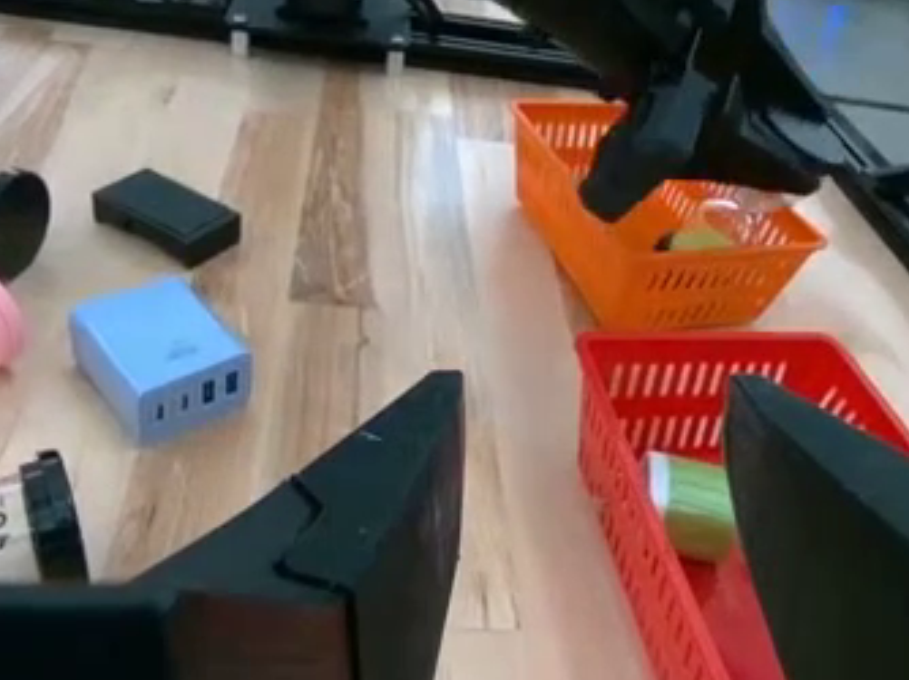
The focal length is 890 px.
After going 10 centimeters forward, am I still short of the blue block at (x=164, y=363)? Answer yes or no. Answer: Yes.
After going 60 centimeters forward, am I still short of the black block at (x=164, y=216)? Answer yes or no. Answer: No.
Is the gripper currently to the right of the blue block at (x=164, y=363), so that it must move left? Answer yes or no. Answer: Yes.
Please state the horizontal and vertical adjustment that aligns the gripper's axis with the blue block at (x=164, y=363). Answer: Left 13.6 centimeters and down 9.1 centimeters.
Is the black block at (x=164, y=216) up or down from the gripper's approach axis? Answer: Down.
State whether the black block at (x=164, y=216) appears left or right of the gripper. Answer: Left.
